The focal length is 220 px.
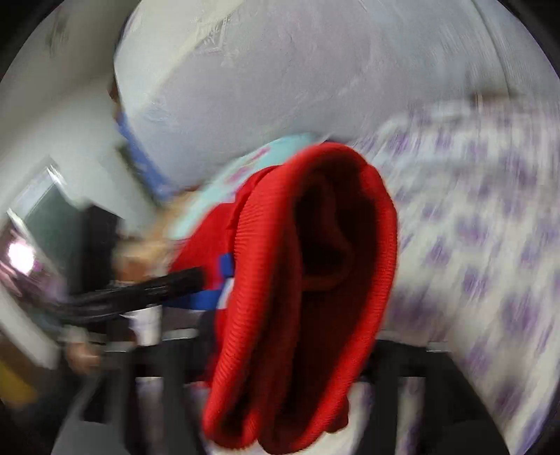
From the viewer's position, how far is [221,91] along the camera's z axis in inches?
23.41

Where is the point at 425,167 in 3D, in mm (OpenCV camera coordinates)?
(283, -139, 338)

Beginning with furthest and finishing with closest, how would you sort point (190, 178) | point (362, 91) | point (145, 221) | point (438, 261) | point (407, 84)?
1. point (145, 221)
2. point (190, 178)
3. point (362, 91)
4. point (407, 84)
5. point (438, 261)

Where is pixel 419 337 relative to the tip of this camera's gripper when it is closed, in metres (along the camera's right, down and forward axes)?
(0.154, 0.074, 0.057)

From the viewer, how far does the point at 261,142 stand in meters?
0.710

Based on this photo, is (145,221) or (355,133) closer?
(355,133)

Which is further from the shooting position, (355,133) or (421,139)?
(355,133)

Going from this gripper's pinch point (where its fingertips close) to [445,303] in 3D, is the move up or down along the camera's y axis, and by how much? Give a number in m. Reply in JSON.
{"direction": "down", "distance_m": 0.040}

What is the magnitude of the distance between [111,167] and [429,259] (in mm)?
1960

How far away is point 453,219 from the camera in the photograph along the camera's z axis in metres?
0.252

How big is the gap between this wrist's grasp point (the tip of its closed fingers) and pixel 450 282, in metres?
0.222

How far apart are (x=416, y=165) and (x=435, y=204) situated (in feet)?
0.356

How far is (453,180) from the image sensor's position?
284 millimetres

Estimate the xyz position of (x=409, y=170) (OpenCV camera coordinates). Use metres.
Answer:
(0.259, -0.136, 0.365)

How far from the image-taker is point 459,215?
0.248m

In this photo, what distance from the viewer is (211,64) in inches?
20.31

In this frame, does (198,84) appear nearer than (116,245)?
No

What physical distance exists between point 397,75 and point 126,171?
1861mm

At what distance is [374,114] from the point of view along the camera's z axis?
0.451 meters

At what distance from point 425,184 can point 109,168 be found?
1936 mm

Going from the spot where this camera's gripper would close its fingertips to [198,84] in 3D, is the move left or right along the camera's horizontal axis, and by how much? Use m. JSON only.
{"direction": "left", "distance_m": 0.296}

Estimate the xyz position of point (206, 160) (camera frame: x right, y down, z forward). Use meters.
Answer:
(-0.334, -0.347, 0.885)

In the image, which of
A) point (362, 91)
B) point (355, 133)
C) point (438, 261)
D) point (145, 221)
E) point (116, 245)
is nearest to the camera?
point (116, 245)

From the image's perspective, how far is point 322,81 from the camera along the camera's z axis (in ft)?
1.498

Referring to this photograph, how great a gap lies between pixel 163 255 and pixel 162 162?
581 mm

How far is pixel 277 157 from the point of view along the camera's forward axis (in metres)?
0.551

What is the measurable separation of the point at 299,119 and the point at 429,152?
1.310 feet
